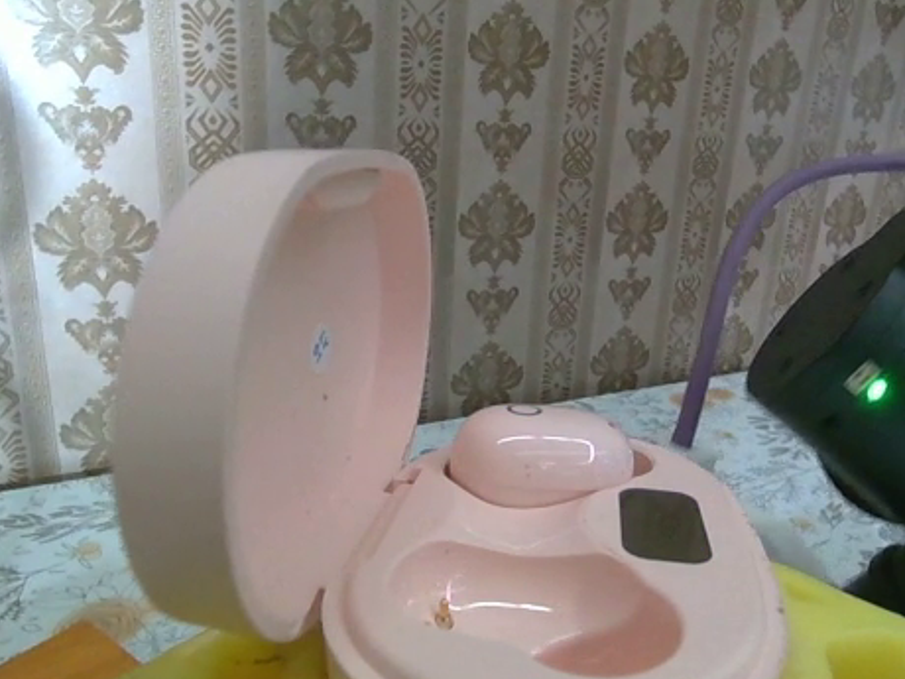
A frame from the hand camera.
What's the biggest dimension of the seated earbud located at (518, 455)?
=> 2.1 cm
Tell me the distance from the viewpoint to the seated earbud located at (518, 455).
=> 8.0 cm
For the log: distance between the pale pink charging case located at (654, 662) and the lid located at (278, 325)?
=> 4.1 cm
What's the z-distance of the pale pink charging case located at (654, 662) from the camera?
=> 5.8 cm
